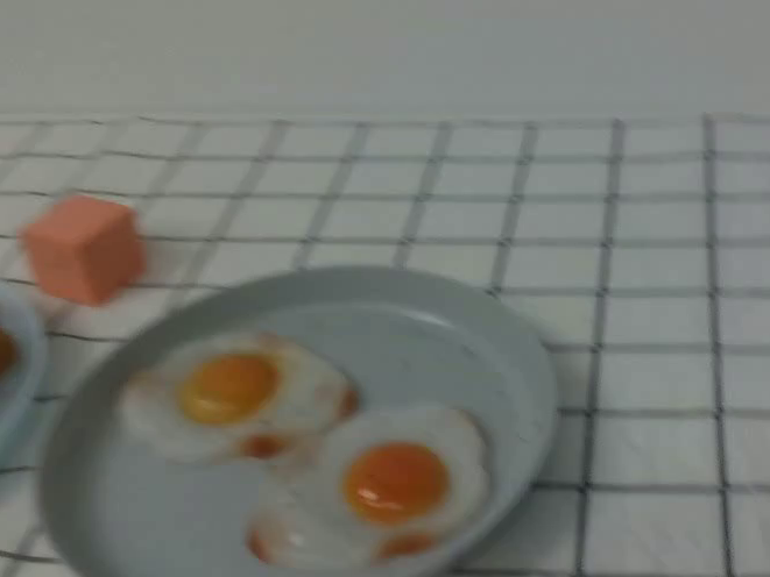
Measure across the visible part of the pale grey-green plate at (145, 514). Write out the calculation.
Actual span: about 18.7 cm
Opposite edges: (39, 503), (556, 392)
Apparent span = sqrt((556 - 39)^2 + (503 - 392)^2) = 529 px
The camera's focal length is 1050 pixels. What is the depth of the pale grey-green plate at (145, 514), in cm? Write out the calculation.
Depth = focal length * actual span / apparent span = 1050 * 18.7 / 529 = 37.1 cm
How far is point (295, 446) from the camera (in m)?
0.392
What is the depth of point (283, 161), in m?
0.573
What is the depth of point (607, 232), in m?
0.498
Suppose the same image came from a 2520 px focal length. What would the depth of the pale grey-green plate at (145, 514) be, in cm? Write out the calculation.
Depth = focal length * actual span / apparent span = 2520 * 18.7 / 529 = 89.1 cm
